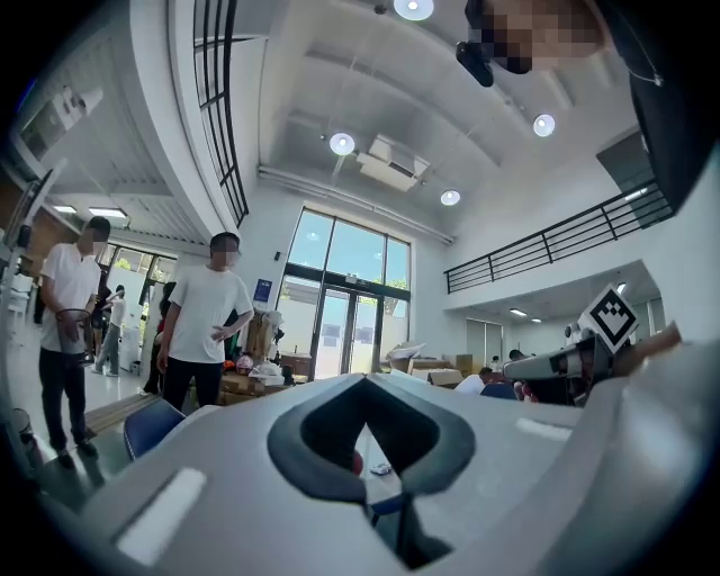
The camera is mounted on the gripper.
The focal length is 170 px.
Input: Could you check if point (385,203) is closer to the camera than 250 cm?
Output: no
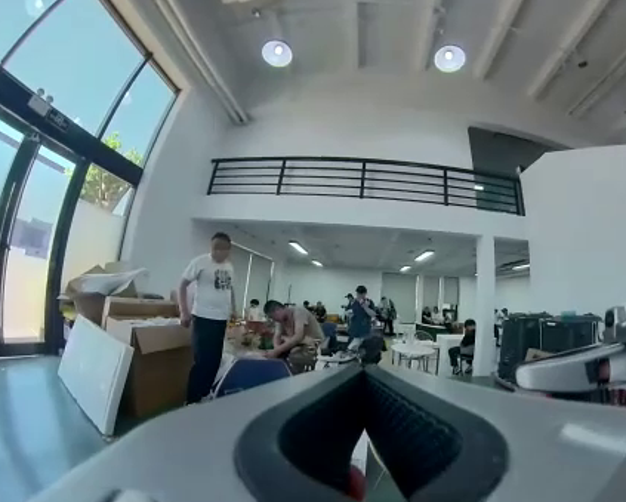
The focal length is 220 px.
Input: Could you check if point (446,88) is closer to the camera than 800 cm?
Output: yes
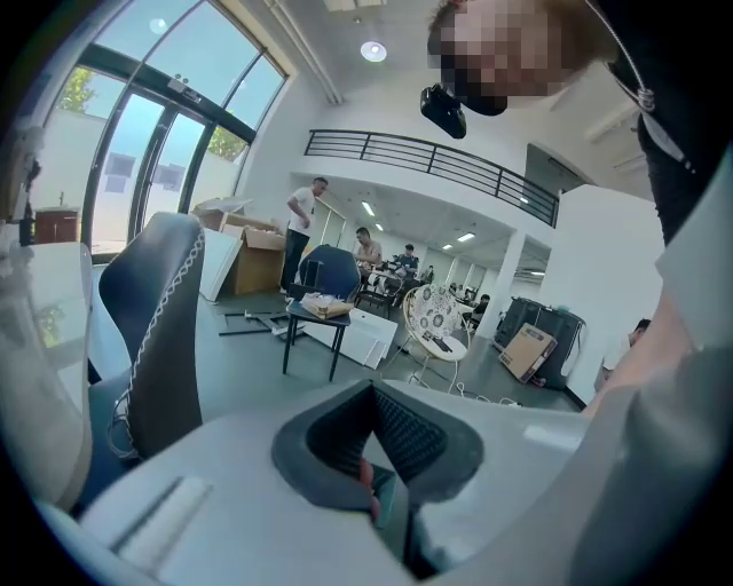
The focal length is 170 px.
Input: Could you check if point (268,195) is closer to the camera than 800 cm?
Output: yes
